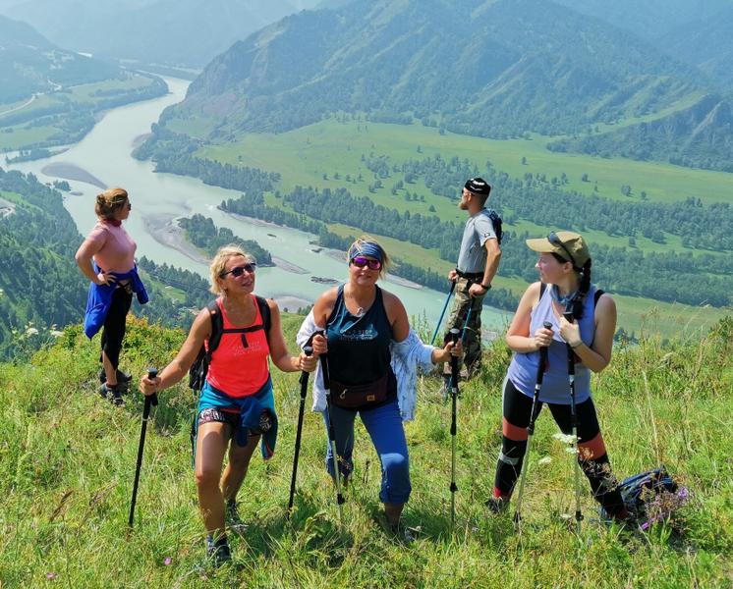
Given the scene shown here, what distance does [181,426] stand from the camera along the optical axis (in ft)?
18.3

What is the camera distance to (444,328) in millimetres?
7297

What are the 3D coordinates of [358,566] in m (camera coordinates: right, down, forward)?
(-0.04, 1.43, 3.44)

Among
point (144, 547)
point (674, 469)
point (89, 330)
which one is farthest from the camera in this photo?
point (89, 330)

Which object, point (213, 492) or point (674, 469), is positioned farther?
point (674, 469)

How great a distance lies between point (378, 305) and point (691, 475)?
2.37m

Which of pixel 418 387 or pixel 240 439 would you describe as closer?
pixel 240 439

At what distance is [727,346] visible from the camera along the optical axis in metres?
7.29

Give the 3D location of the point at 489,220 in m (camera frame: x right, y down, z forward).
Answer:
(1.14, -0.69, 6.07)

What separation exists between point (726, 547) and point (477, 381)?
3.28 metres

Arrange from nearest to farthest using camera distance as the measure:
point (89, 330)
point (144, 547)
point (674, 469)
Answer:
point (144, 547)
point (674, 469)
point (89, 330)

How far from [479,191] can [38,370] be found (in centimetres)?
463

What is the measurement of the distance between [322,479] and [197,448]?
104 cm

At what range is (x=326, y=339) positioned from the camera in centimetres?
391

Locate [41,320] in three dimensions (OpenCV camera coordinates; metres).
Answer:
(-38.86, 3.12, 78.44)

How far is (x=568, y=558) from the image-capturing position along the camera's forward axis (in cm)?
339

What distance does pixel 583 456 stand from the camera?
13.1 feet

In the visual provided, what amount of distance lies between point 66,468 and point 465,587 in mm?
2968

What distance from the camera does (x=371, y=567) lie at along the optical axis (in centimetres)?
347

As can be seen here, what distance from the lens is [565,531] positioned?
3.72 meters

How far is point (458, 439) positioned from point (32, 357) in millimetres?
5329

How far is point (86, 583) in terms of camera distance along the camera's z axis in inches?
123
